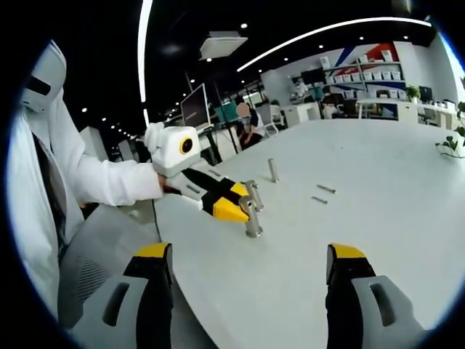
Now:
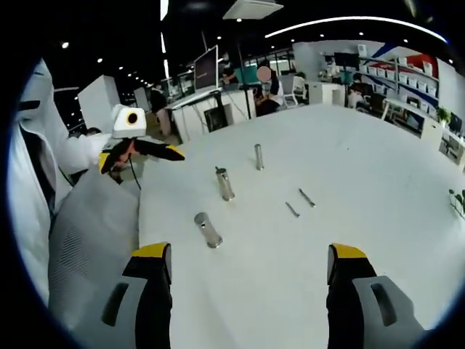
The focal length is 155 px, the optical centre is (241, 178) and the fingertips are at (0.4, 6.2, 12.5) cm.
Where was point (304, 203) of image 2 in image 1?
[326, 193]
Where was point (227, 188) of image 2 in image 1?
[257, 200]
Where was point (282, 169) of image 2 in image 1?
[296, 176]
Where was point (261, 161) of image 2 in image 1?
[276, 173]
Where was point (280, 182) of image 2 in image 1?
[298, 185]
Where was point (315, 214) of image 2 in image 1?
[339, 197]
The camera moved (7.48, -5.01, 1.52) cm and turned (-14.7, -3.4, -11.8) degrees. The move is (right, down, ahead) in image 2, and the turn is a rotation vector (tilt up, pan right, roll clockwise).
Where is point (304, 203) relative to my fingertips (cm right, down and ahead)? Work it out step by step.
Match in image 1: (326, 193)
Lens distortion: too large to triangulate
Depth ≈ 26.3 cm
Right of the camera ≈ 11.4 cm
Down from the camera ≈ 4.6 cm
Offset = (right, down, depth) − fingertips = (11.4, 4.6, 26.3) − (0.4, 6.2, 12.5) = (11.0, -1.6, 13.8) cm
Is that point where the fingertips would close? no
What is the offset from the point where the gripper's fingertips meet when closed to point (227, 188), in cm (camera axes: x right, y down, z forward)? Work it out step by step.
Match in image 1: (257, 200)
Lens distortion: small
With the camera's turn undone = (257, 200) rotated by (14.7, 3.4, 11.8) degrees = (265, 164)
Shift in x = 265 − 227 = 38 px
Pixels from centre = 265 − 241 = 24 px
Depth = (focal length × move right − pixels from centre × move ahead) ÷ shift = (155 × 7.48 − 24 × 1.52) ÷ 38 = (1159.4 − 36.48) ÷ 38 = 1122.92 ÷ 38 = 29.6 cm
Right of the camera = (x − centre x) × depth ÷ focal length = (227 − 241) × 29.6 ÷ 155 = -2.7 cm
Down from the camera = (y − centre y) × depth ÷ focal length = (188 − 178) × 29.6 ÷ 155 = 1.9 cm
Offset = (right, down, depth) − fingertips = (-2.7, 1.9, 29.6) − (0.4, 6.2, 12.5) = (-3.1, -4.3, 17.1) cm
Is that point where the fingertips would close? no
